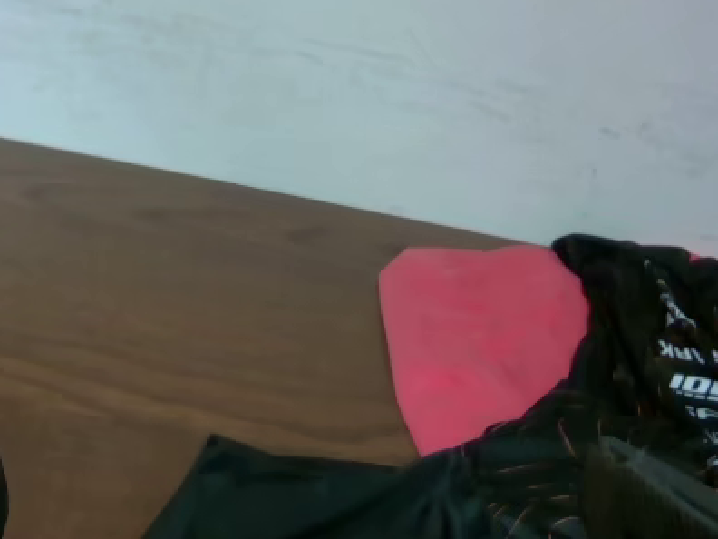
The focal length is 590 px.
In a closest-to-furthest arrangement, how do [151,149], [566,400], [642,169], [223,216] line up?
[566,400] < [223,216] < [151,149] < [642,169]

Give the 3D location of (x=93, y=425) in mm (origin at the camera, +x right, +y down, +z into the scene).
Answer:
(-139, 82, 292)

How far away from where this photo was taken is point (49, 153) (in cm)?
54.5

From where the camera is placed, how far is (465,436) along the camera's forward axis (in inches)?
13.76

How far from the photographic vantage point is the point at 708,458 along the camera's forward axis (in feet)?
1.256

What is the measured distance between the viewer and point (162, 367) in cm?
34.2

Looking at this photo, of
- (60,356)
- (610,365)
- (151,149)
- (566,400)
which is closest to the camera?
(60,356)

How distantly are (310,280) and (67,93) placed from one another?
0.994 ft

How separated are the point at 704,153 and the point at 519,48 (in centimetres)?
21.7

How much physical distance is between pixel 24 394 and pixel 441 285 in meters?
0.298

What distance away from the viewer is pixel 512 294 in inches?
19.14

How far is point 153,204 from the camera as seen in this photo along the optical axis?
508 millimetres

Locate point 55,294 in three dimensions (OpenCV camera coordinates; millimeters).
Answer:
(-203, 17, 371)

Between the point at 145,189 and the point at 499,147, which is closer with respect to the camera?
the point at 145,189

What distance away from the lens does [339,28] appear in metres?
0.516

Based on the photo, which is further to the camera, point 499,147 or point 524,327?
point 499,147

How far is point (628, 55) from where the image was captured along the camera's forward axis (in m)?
0.552

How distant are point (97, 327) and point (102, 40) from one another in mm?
296

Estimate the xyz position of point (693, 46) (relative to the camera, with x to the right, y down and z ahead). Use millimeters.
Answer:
(292, -196, 555)

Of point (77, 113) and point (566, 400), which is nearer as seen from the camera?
point (566, 400)

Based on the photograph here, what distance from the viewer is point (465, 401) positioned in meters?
0.375

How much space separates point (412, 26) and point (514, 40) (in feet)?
0.299

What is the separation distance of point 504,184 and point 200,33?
324 mm
